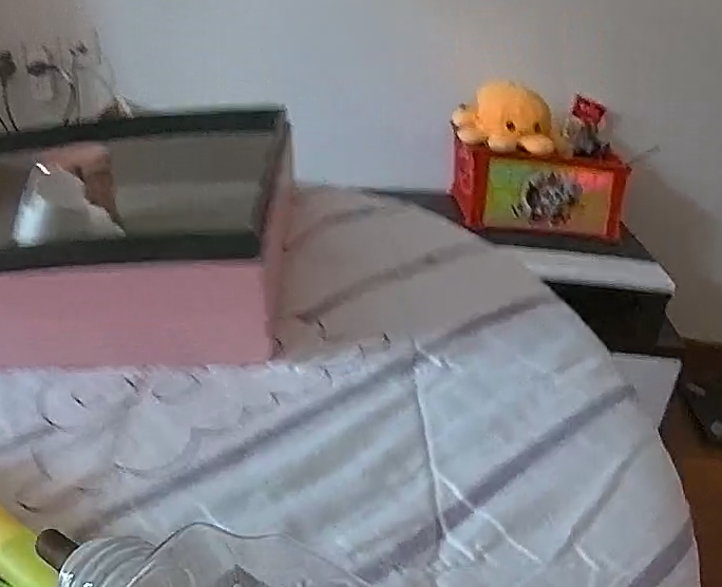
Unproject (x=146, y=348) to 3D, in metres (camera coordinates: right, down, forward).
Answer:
(-0.087, 0.021, 0.254)

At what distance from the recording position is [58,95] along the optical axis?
4.120 feet

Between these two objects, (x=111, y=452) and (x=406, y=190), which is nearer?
(x=111, y=452)

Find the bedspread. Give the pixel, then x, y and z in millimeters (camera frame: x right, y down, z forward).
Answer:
(439, 470), at (27, 56, 208)

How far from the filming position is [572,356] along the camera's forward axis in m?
0.276

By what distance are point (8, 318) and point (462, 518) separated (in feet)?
0.641

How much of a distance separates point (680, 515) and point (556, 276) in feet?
3.023

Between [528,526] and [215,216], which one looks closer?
[528,526]

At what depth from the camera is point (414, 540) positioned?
0.593ft

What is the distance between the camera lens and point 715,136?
52.94 inches

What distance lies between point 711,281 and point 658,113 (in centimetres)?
45.8

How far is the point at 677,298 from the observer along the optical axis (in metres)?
1.541

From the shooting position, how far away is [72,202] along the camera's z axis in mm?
313

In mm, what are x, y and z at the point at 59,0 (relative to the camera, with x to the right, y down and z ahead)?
(-573, -652, 1171)

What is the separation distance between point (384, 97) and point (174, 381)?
3.829 ft

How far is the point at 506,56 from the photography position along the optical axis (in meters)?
1.279

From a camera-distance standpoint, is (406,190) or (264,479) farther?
(406,190)

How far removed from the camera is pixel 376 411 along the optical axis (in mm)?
234
